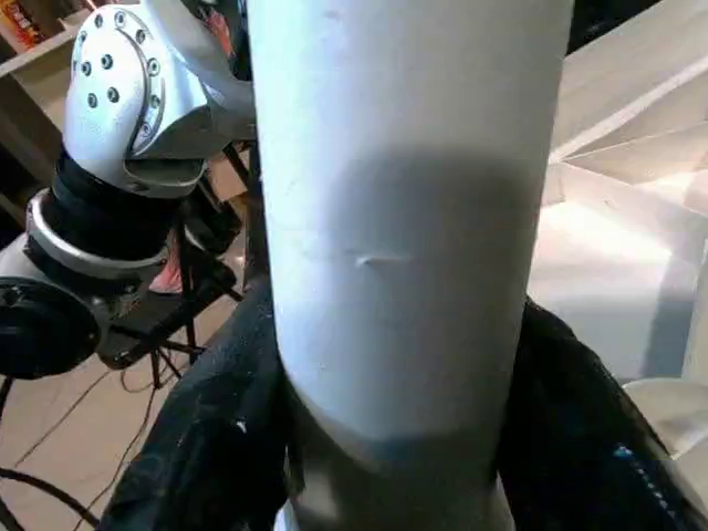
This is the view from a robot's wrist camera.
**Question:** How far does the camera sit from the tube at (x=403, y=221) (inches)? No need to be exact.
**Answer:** It's about 2 in away.

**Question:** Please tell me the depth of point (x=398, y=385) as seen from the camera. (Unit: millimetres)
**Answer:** It's roughly 64 mm from the lens.

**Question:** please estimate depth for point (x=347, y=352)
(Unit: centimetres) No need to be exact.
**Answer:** Its depth is about 6 cm.

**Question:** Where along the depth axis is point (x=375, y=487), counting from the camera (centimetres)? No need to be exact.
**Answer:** It's about 7 cm away.

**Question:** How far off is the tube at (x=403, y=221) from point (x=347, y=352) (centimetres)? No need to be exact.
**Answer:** Close to 2 cm.

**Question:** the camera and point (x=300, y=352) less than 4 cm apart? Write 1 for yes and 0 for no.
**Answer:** 0

